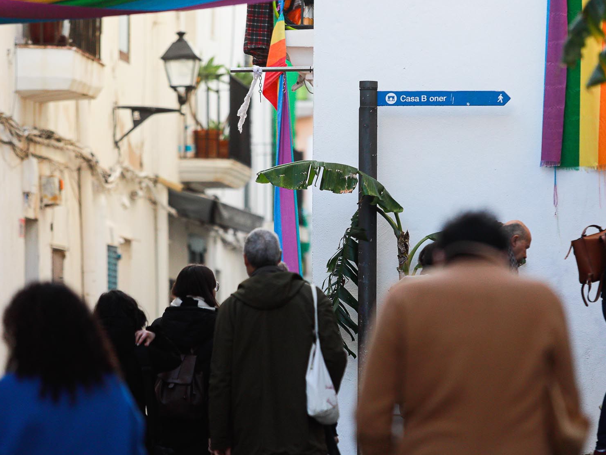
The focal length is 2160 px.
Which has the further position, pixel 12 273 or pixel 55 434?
pixel 12 273

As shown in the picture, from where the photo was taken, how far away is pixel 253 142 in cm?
5314

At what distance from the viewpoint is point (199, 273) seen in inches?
505

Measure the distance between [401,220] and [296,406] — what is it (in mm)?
6029

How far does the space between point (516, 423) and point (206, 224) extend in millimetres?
39575

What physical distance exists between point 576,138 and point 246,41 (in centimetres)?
610

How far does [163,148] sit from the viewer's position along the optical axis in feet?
133

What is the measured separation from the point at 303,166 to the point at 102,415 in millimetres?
9060

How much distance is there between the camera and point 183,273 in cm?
1285

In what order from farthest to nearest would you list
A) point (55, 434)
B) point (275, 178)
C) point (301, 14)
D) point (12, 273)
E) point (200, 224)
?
point (200, 224), point (12, 273), point (301, 14), point (275, 178), point (55, 434)

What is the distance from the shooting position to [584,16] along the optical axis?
369 inches

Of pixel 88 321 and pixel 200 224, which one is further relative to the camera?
pixel 200 224

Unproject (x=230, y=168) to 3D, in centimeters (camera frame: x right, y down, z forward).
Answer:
(-138, -114, 4147)

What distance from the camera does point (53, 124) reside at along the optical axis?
3015 cm

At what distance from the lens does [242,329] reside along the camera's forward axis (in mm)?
11468

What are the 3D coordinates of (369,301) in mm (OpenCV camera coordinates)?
(516, 573, 16770)

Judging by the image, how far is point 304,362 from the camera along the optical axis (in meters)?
11.5

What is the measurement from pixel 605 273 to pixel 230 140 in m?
27.2

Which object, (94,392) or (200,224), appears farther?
(200,224)

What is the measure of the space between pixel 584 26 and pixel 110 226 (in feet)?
85.0

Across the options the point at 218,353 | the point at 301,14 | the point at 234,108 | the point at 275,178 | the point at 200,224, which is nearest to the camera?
the point at 218,353

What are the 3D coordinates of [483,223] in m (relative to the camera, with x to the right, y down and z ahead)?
(0.62, -0.01, 7.39)

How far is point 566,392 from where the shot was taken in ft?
23.4
